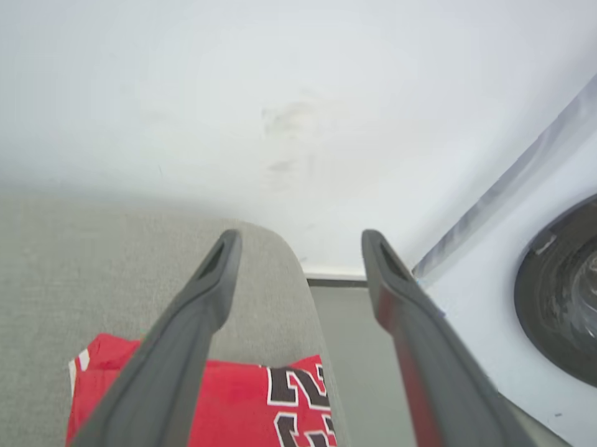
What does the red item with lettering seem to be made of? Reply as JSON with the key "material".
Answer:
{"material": "fabric"}
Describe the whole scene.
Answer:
A gripper's two dark fingers point into a view of a grey surface with a rounded corner, where a red cloth item with black and white lettering lies. Behind it is a plain white wall with a few faint marks. On the right is a white machine with a dark round door, which looks like a front-loading washer or dryer.
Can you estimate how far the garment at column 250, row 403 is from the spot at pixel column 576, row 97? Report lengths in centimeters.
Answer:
75.7
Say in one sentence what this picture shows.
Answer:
Two dark gripper fingers reach over a red cloth item with black, white-edged lettering on a grey surface, with a white appliance to the right.
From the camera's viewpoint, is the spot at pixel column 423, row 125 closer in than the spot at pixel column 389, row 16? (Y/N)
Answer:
N
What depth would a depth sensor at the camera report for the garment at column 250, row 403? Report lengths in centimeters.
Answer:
22.7
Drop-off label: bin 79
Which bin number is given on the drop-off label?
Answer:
Bin 79
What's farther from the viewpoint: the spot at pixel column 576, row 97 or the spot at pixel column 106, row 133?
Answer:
spot at pixel column 576, row 97
